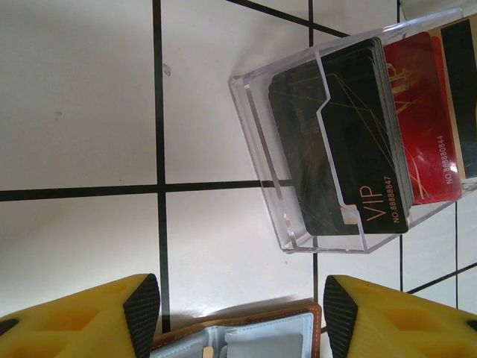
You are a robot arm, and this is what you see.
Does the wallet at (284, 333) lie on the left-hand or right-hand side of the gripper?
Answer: Right.
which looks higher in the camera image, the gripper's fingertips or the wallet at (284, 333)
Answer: In the camera image, the gripper's fingertips appear higher than the wallet at (284, 333).
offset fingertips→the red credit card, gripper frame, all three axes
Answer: It's 9.2 cm right, 4.4 cm up and 8.5 cm forward.
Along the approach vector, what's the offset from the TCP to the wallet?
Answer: Roughly 4.1 cm ahead of the tips.
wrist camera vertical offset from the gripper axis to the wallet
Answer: It's 7.9 cm down.
